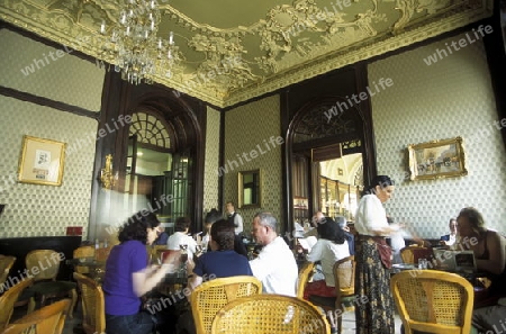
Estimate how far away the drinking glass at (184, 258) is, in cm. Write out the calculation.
Opposite edges: (184, 244), (183, 269)
Physical size ≈ 25.8 cm
Size in the image = √((184 - 183)² + (269 - 244)²) = 25 px
Focal length ≈ 300 px
Distance from the camera = focal length × physical size / size in the image = 300 × 25.8 / 25 = 309.6 cm
